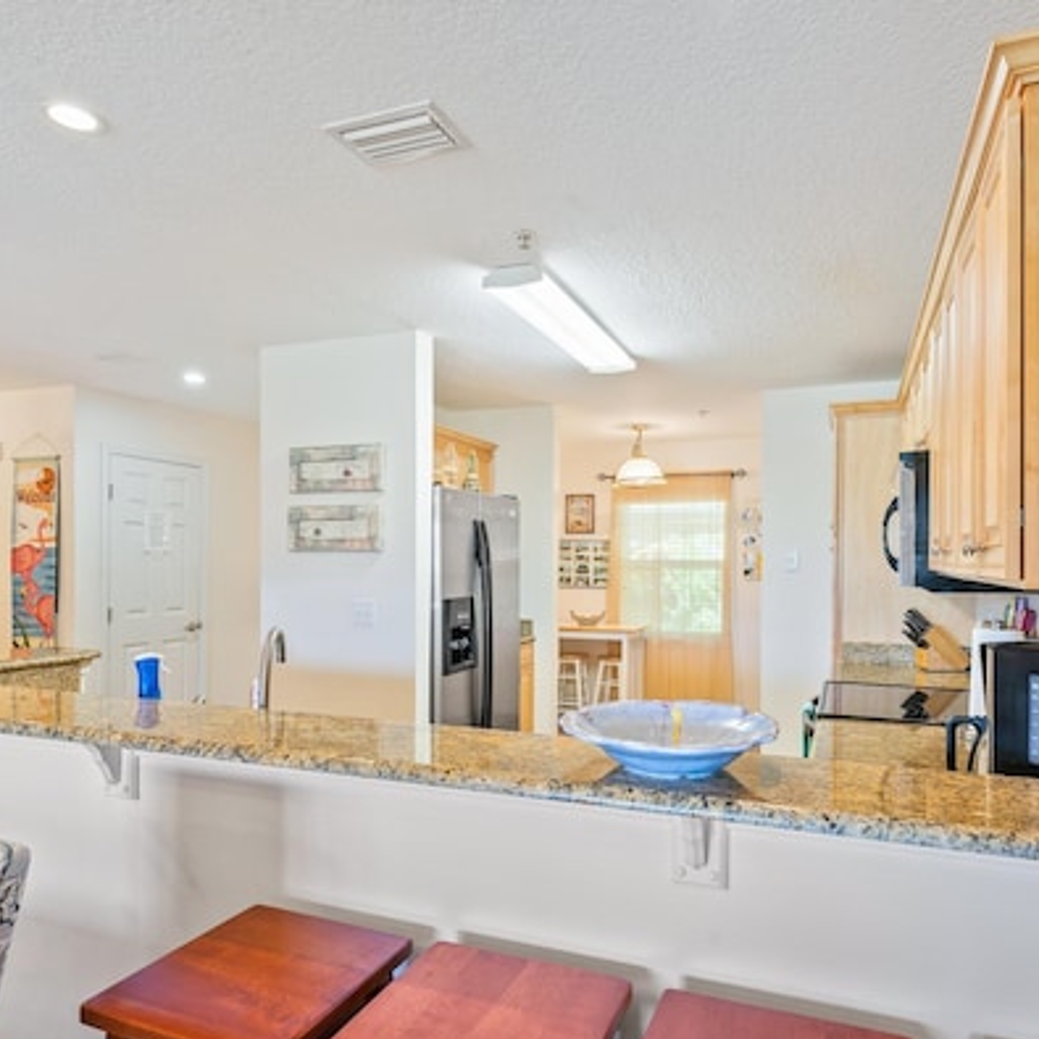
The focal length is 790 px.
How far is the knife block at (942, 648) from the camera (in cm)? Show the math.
Edge pixels: (915, 651), (969, 651)
Real size ~ 25.7 cm
Size in the image = 969 - 915 = 54 px
Distance from the camera = focal length * real size / size in the image = 790 * 25.7 / 54 = 376.0 cm
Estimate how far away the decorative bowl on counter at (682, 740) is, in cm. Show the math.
Edge pixels: (565, 732), (777, 732)
Real size ~ 32.9 cm
Size in the image = 777 - 565 = 212 px
Distance from the camera = focal length * real size / size in the image = 790 * 32.9 / 212 = 122.6 cm
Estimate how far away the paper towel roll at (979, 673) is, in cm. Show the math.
Edge pixels: (1014, 629), (969, 713)
Real size ~ 27.8 cm
Size in the image = sqrt((1014 - 969)**2 + (713 - 629)**2) = 95 px
Distance from the camera = focal length * real size / size in the image = 790 * 27.8 / 95 = 231.2 cm
